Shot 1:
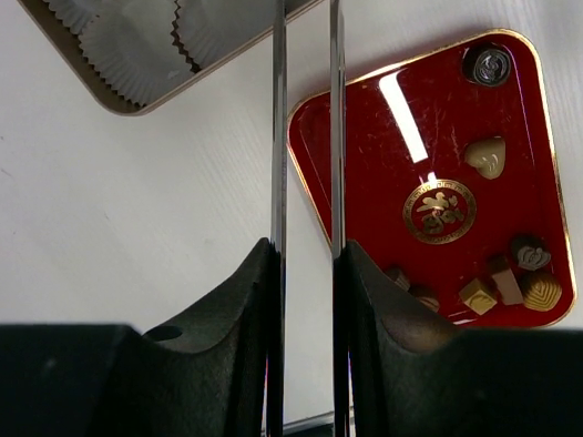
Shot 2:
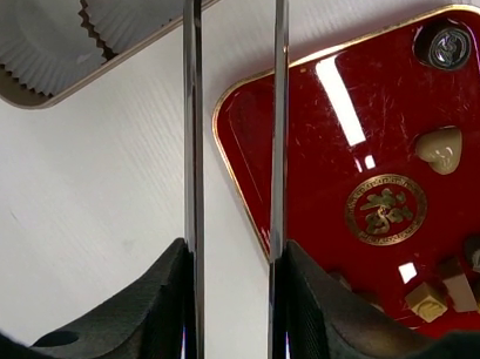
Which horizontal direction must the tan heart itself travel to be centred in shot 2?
left
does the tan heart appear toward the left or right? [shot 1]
right
